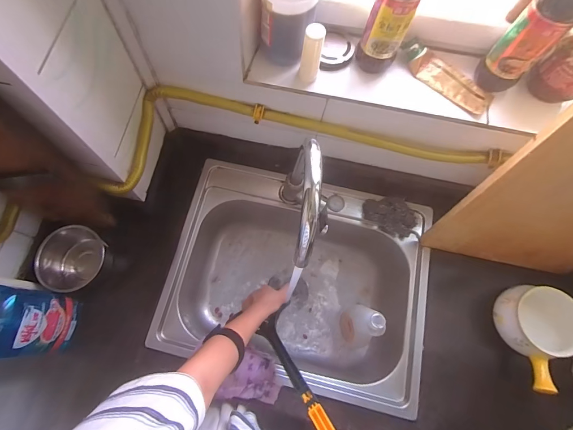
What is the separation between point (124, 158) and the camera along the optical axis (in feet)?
1.82

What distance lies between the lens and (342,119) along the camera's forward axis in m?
0.64

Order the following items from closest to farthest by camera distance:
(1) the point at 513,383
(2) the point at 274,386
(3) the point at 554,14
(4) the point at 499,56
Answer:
(3) the point at 554,14 → (4) the point at 499,56 → (2) the point at 274,386 → (1) the point at 513,383

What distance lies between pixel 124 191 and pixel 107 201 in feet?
0.25

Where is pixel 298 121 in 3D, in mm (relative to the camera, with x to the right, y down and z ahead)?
(21, -181, 630)

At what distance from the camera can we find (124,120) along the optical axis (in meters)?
0.53

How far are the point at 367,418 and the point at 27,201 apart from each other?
0.76 m

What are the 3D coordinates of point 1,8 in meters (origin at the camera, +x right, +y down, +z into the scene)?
(-0.271, -0.196, 0.280)

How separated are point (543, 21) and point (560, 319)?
0.52 meters

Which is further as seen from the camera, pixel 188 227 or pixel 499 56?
pixel 188 227

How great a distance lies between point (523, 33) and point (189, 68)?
1.734 ft

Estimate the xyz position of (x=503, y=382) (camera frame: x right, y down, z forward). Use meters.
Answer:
(0.445, 0.347, 0.718)

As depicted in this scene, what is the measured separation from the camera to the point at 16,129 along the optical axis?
371mm

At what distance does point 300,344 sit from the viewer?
2.742 ft

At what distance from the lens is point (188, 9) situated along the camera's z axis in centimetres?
51.0

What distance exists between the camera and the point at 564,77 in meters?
0.52

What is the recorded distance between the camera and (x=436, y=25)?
545 mm

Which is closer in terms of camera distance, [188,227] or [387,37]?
[387,37]

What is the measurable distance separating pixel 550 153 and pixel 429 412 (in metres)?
0.51

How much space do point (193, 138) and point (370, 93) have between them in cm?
42.5

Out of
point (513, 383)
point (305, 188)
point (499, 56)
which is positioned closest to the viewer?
point (305, 188)

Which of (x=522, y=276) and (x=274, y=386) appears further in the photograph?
(x=522, y=276)

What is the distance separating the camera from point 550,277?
760 millimetres
